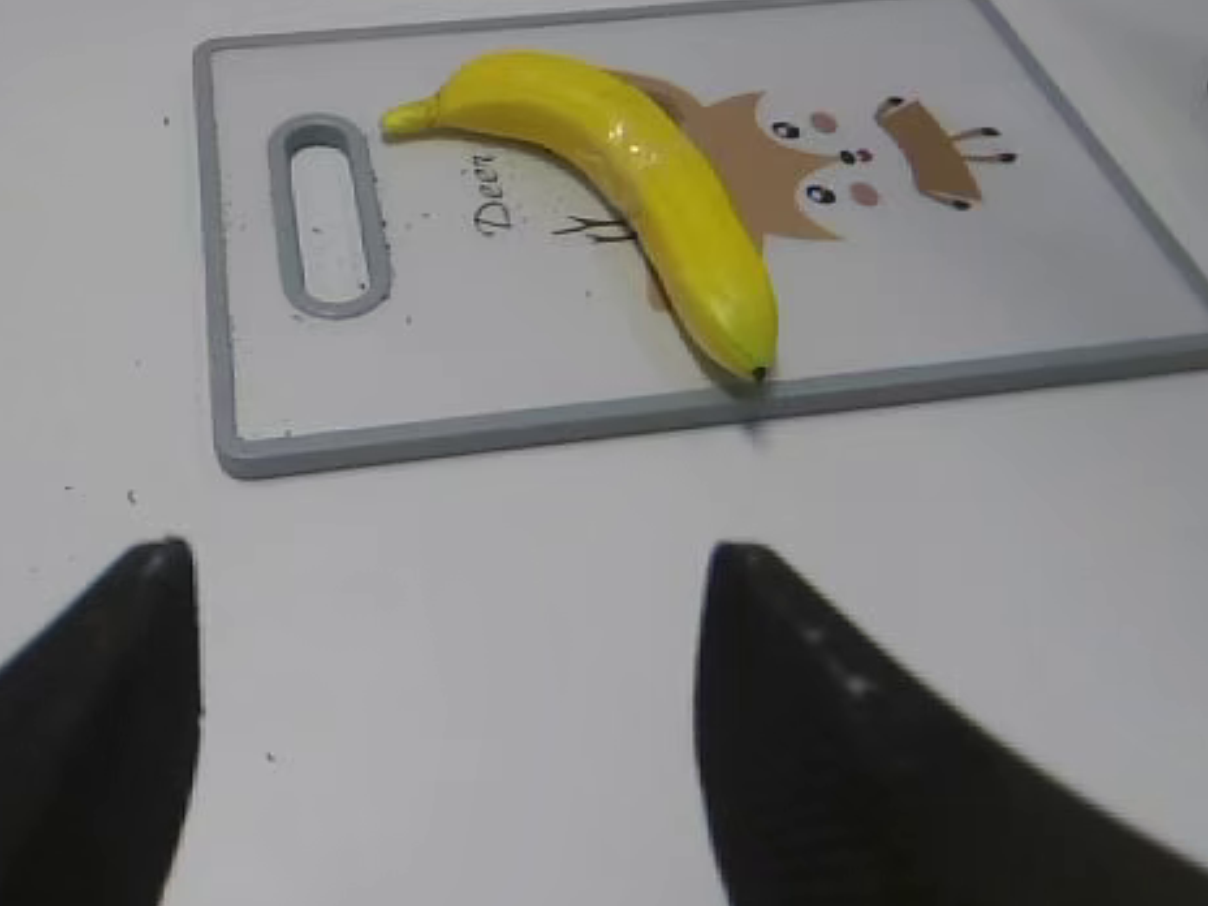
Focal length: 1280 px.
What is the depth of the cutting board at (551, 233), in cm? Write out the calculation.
True size ≈ 35.3 cm
Edge pixels: (206, 259), (1133, 190)
Size in pixels = √((1133 − 206)² + (259 − 190)²) = 930 px
Depth = focal length × true size ÷ size in pixels = 1280 × 35.3 ÷ 930 = 48.6 cm
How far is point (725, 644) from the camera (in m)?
0.11
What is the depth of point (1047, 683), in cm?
36.5
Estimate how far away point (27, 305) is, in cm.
44.9
